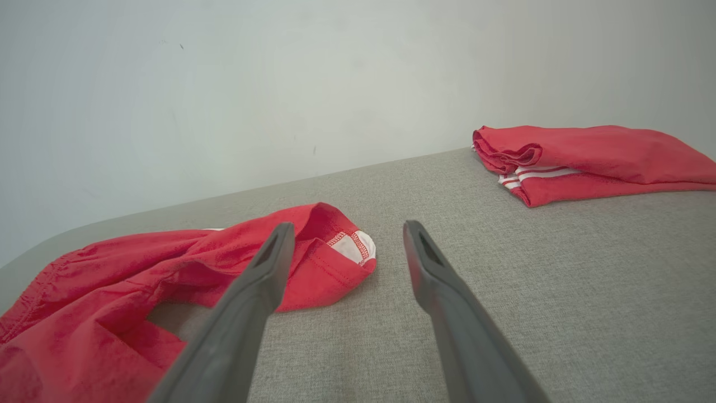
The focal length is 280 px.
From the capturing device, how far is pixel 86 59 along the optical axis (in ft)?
1.661

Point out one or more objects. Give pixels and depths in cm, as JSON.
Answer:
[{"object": "folded garment", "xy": [588, 150], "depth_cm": 25.5}]

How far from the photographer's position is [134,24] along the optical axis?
47.9 cm

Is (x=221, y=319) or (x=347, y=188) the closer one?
(x=221, y=319)

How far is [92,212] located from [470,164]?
896 millimetres

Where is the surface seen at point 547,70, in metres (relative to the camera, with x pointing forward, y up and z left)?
(0.500, 0.279, -0.352)

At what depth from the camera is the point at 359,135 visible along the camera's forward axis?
1.874 ft

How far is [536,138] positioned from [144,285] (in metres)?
0.407

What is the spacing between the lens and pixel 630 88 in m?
0.505

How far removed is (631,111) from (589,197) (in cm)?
47.7

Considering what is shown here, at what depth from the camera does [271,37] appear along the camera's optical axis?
48.6cm

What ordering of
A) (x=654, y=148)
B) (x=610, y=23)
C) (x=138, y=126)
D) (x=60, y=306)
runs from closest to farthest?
(x=60, y=306) < (x=654, y=148) < (x=610, y=23) < (x=138, y=126)

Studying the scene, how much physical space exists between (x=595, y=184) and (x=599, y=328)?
0.154 metres

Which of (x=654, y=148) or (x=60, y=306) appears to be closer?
(x=60, y=306)

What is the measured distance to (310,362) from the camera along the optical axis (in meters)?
0.176

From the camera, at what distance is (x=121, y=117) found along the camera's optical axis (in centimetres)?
56.0

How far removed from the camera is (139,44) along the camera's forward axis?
1.620 feet

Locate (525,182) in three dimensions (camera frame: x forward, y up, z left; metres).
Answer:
(0.262, 0.036, -0.160)
